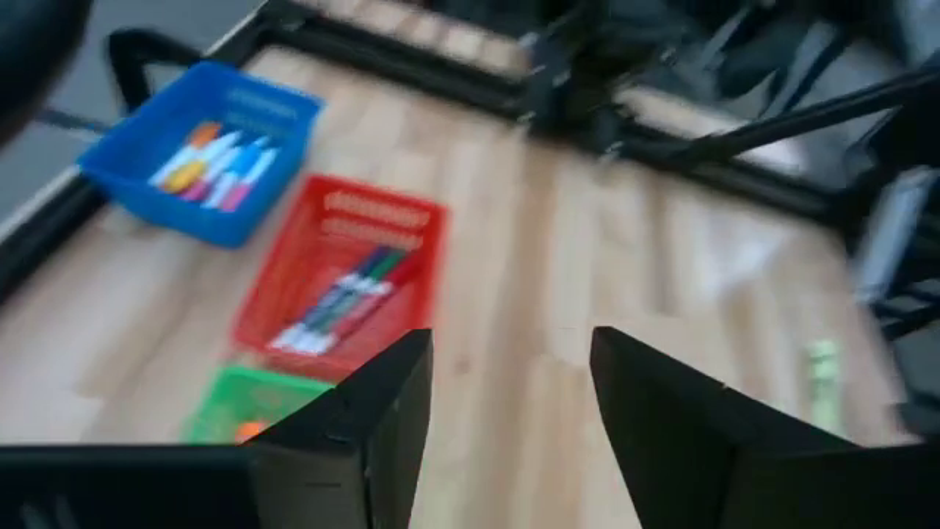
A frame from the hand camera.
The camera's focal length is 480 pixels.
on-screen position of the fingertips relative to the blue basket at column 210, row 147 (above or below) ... below
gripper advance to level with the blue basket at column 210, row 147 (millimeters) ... 319
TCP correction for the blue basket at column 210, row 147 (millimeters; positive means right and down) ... -236, -15
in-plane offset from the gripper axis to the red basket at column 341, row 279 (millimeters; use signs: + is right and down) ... -111, 76
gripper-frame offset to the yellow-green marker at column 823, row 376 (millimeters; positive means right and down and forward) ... 304, 180, 270
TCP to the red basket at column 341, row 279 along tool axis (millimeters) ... 240
